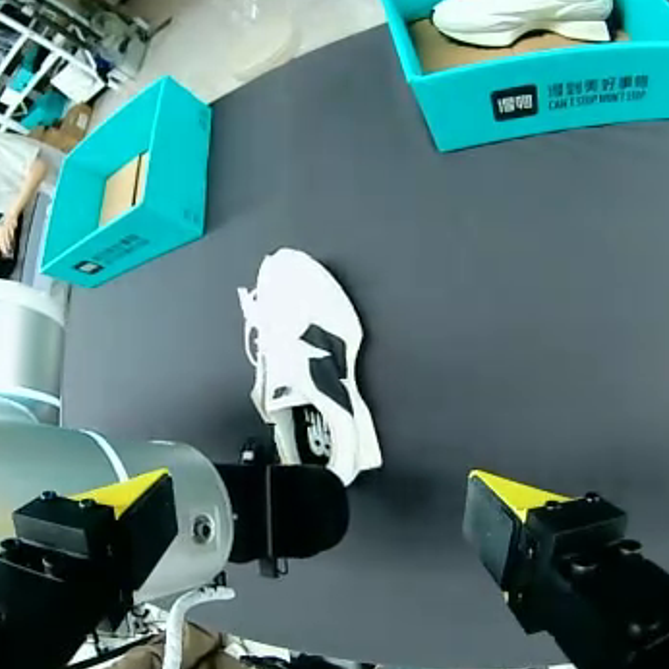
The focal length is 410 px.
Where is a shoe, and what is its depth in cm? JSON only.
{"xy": [302, 323], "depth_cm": 43.9}
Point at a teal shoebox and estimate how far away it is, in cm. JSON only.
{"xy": [157, 136], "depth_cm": 57.0}
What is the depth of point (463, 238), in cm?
45.0
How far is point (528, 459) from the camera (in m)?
0.38
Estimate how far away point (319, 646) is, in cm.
43.5
